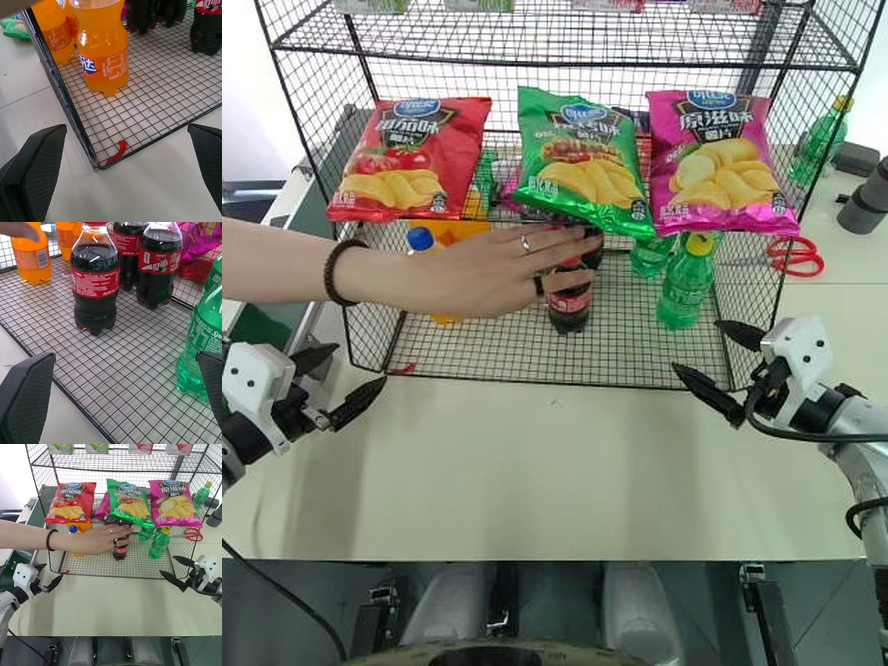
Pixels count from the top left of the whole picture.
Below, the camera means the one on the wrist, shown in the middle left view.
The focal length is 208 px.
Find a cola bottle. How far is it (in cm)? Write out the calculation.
Location: (95, 280)
Edge pixels: (72, 278), (119, 278)
Apparent size = 119 - 72 = 47 px
True size ≈ 6.0 cm
Distance = focal length * true size / apparent size = 208 * 6.0 / 47 = 26.6 cm
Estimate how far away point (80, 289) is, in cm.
26.2
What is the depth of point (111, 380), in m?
0.262
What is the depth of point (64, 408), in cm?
23.2
